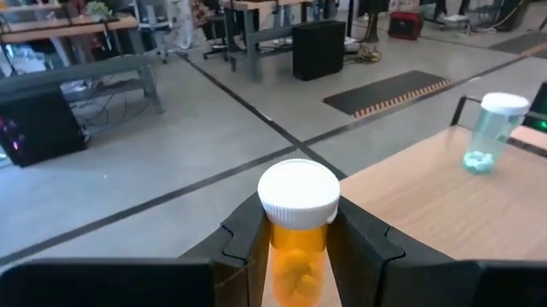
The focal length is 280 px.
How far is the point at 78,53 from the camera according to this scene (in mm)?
2530

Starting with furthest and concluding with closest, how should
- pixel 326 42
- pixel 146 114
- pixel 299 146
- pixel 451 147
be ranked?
pixel 326 42, pixel 146 114, pixel 299 146, pixel 451 147

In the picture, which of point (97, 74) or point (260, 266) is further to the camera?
point (97, 74)

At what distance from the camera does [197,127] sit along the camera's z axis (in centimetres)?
239.6

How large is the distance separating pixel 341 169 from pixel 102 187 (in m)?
1.55

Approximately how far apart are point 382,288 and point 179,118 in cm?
267.2

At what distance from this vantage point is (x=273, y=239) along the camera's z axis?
0.10 meters

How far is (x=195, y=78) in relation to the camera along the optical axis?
11.306 feet

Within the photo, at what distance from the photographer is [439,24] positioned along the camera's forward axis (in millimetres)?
4859

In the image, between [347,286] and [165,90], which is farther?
[165,90]

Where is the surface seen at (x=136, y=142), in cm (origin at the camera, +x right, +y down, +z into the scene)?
(-110.3, -8.7, 225.2)

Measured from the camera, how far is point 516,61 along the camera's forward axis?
3201 millimetres

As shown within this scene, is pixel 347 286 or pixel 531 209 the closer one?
pixel 347 286

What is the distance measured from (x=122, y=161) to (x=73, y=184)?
0.33 m

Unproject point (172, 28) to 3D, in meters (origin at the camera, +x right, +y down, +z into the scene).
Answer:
(-1.429, -1.785, 3.974)

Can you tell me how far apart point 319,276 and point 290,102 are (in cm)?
263.9

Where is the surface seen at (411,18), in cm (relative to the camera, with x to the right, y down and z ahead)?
(207.6, -203.6, 418.1)

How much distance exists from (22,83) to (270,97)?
78.45 inches

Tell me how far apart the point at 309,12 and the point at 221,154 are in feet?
8.07

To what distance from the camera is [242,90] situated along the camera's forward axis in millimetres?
3019

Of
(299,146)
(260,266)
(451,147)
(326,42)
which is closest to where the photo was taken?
(260,266)

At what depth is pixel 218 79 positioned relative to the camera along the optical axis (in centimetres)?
336.4

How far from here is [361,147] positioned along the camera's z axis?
1.98 metres
